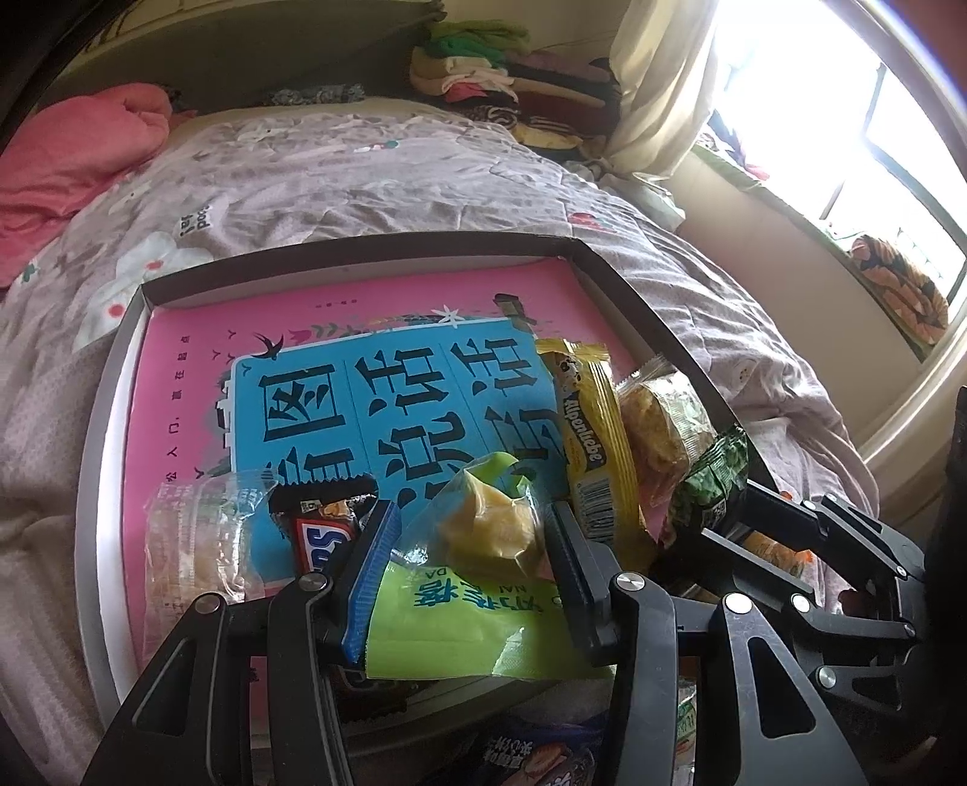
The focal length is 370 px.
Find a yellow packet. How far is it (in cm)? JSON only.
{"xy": [602, 481], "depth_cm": 13.5}
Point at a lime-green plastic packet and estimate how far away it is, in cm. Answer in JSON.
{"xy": [434, 626], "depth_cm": 8.1}
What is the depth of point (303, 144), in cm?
43.8
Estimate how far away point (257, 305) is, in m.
0.18
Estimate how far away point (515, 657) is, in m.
0.08
